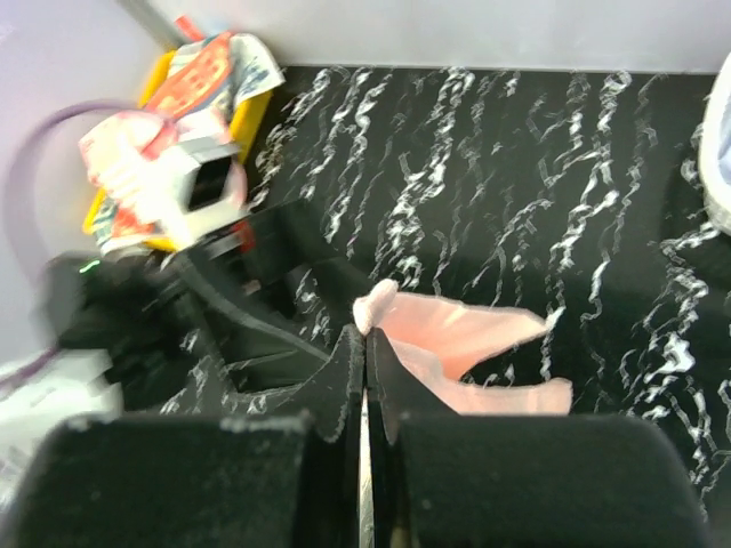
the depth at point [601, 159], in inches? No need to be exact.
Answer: Roughly 22 in
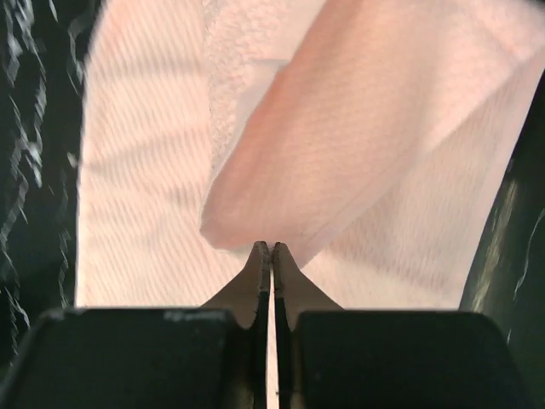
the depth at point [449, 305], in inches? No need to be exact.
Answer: Roughly 7 in
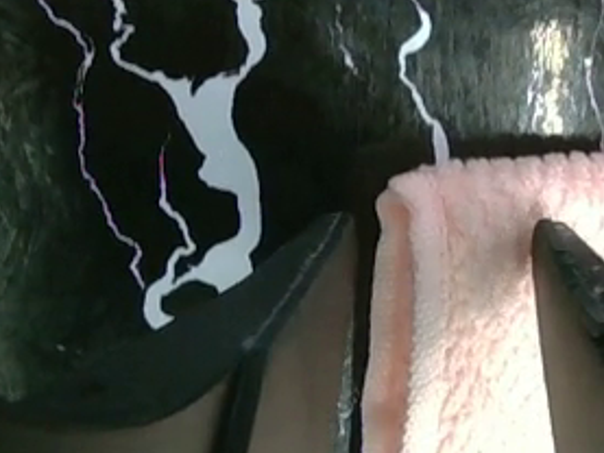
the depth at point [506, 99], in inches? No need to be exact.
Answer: Roughly 6 in
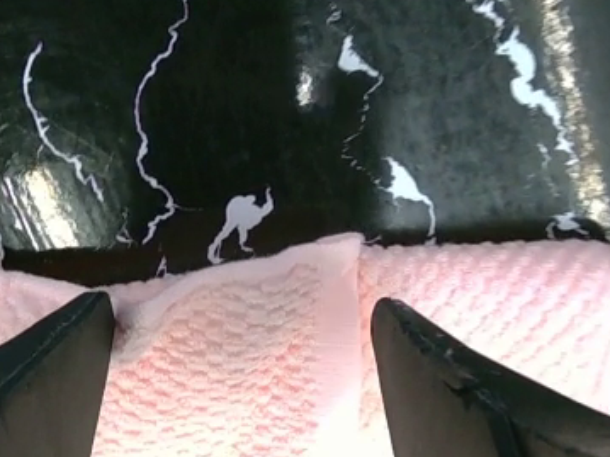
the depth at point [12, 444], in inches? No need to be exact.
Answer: Roughly 3 in
